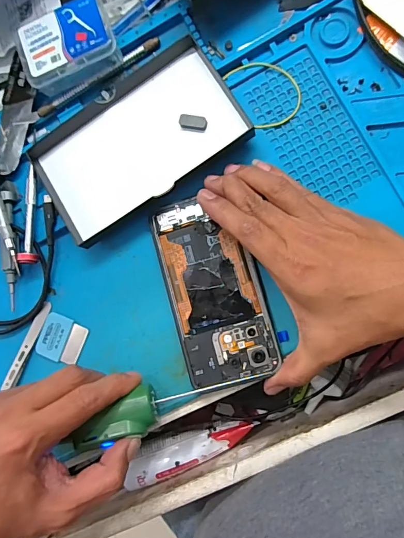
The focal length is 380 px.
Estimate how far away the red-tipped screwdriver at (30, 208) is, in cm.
33.9
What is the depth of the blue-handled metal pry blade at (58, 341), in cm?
34.3
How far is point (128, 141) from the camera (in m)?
0.322
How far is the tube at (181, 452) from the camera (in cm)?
36.7
